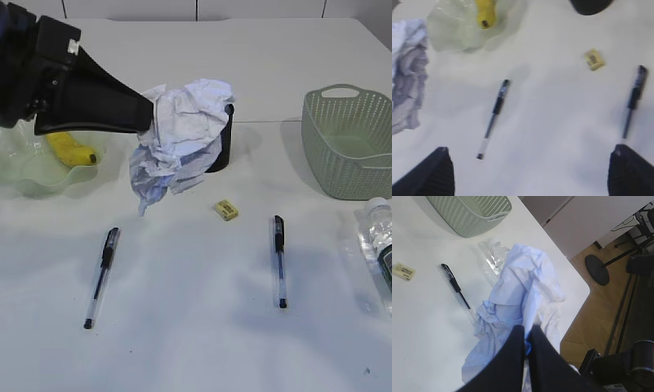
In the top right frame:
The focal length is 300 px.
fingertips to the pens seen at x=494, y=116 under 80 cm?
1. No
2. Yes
2
